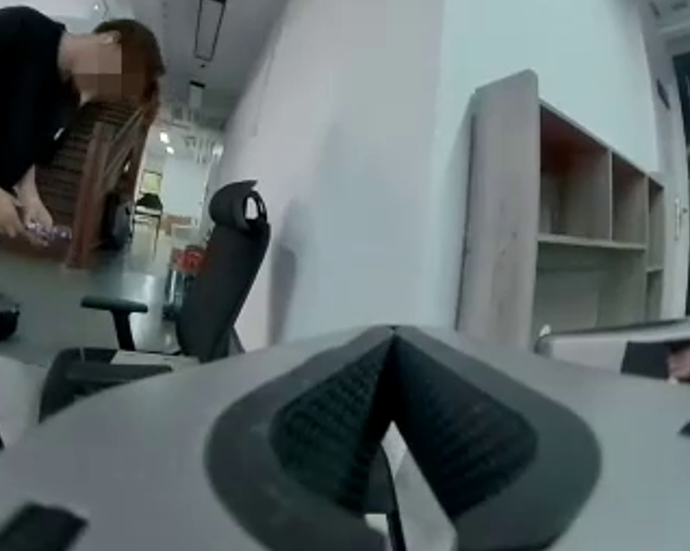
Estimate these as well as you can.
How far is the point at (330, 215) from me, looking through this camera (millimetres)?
822 mm.
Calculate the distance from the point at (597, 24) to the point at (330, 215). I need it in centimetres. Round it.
117 cm.
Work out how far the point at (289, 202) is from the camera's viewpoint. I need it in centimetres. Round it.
116 cm.
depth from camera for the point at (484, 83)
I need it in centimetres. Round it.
50 cm.
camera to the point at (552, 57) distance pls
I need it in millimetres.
592 mm.
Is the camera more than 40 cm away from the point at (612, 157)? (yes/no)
Yes.
